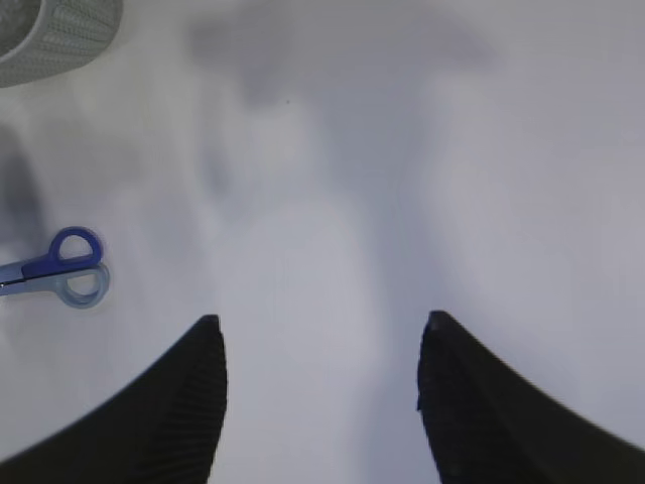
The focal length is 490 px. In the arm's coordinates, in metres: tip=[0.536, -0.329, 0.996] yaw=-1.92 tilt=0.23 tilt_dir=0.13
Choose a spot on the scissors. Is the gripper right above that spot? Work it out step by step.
Scissors: pixel (59, 267)
Where the gripper would land: (346, 195)
Offset right in the picture: about -0.184 m
Offset up in the picture: about -0.049 m
Picture right, in the arm's axes = (cos(yaw), sin(yaw)) = (cos(-1.92), sin(-1.92)) = (-0.342, -0.940)
Picture up, in the arm's axes = (-sin(yaw), cos(yaw)) = (0.940, -0.342)
Move = offset right * picture right + offset up * picture up = -0.184 * (-0.342, -0.940) + (-0.049) * (0.940, -0.342) = (0.017, 0.190) m
New position = tip + move = (0.536, -0.329) + (0.017, 0.190) = (0.553, -0.139) m
Distance to move = sqrt(0.017^2 + 0.190^2) = 0.191 m
Lined up (within 0.02 m)? 0.191 >= 0.02, so no
